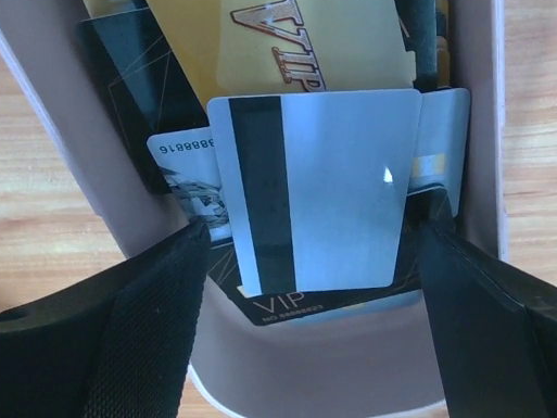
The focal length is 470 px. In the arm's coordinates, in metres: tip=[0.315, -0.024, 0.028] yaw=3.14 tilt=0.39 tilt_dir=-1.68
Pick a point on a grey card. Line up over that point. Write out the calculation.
Grey card: pixel (313, 149)
Spot straight below the gripper: (311, 220)
Offset right in the image ~ 0.000 m
Offset up in the image ~ 0.029 m
Image right, in the arm's axes = (cos(yaw), sin(yaw)) = (cos(3.14), sin(3.14)) = (-1.000, 0.002)
Image up, in the arm's axes = (-sin(yaw), cos(yaw)) = (-0.002, -1.000)
Move = offset right * image right + offset up * image up = 0.000 * (-1.000, 0.002) + 0.029 * (-0.002, -1.000) = (0.000, -0.029) m
Target = tip + move = (0.315, -0.024) + (0.000, -0.029) = (0.315, -0.053) m
Length of the move = sqrt(0.000**2 + (-0.029)**2) = 0.029 m
Already lined up (within 0.02 m)? 0.029 >= 0.02, so no
